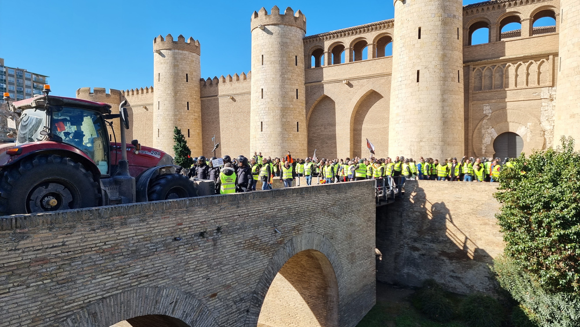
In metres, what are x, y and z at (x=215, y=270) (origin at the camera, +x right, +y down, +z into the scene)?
(-1.53, 2.19, 7.64)

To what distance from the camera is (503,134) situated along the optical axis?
774 inches

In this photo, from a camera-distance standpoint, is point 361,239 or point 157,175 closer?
point 157,175

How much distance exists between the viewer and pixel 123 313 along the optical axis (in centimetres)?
603

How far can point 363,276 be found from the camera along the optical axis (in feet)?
46.9

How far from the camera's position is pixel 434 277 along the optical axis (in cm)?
1673

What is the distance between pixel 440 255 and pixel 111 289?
1460 cm

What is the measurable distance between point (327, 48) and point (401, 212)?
12296mm

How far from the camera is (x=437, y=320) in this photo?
1411cm

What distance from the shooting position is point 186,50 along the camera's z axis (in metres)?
28.5

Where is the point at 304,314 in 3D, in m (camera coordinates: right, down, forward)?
(0.53, 5.62, 13.93)

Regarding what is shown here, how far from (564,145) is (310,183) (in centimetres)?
1001

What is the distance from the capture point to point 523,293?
13625 millimetres

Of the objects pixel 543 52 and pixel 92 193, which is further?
pixel 543 52

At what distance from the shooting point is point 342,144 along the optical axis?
2400 cm

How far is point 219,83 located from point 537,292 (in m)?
23.6

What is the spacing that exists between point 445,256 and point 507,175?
465 cm

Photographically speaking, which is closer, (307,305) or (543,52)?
(307,305)

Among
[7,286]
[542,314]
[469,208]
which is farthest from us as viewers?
[469,208]

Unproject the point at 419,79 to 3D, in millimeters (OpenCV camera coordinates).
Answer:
(6623, -4276, 19047)

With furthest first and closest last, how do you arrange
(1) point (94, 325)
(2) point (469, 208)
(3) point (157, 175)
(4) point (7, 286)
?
(2) point (469, 208)
(3) point (157, 175)
(1) point (94, 325)
(4) point (7, 286)

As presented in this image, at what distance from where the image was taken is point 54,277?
5.21m

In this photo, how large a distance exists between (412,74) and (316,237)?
12.0 meters
